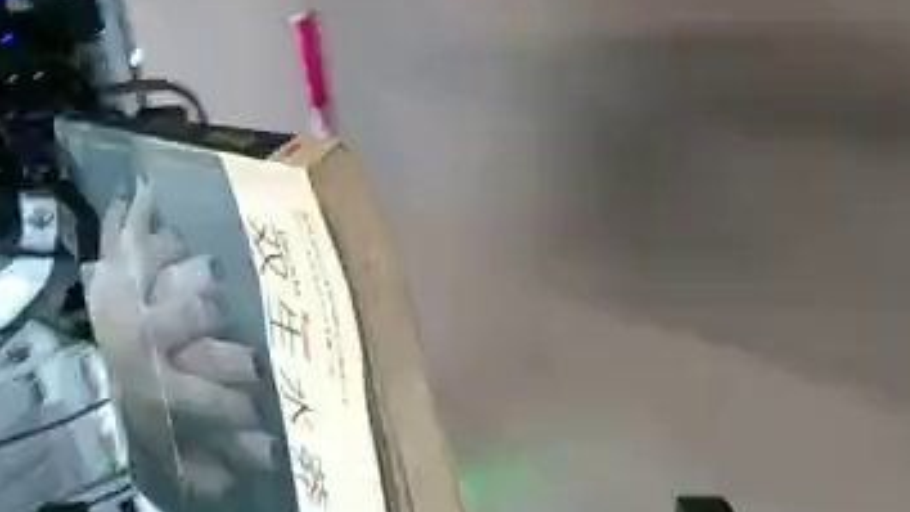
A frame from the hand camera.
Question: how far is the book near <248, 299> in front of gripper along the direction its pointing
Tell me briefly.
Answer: That'd be 14.8 cm.

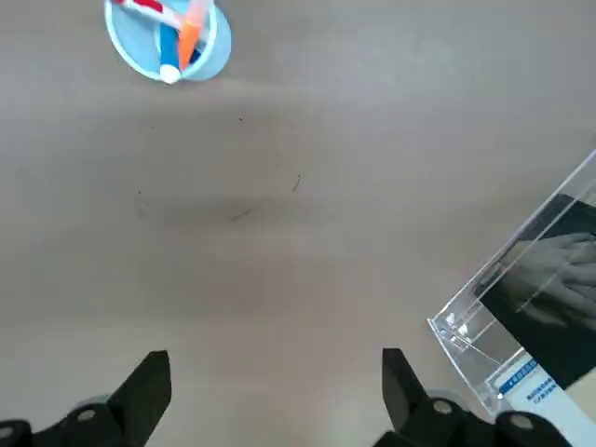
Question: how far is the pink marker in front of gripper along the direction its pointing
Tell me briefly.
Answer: That'd be 17.6 cm.

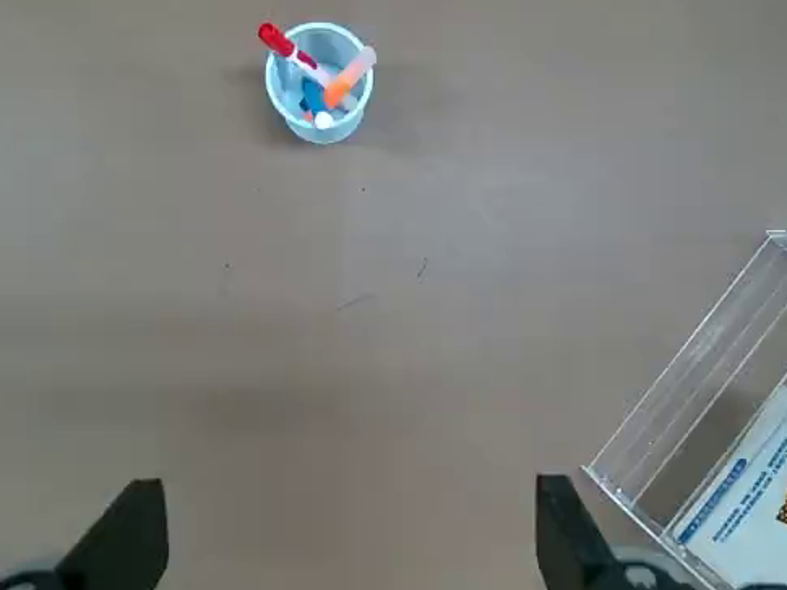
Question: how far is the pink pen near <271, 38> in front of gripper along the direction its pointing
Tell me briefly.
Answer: That'd be 36.6 cm.

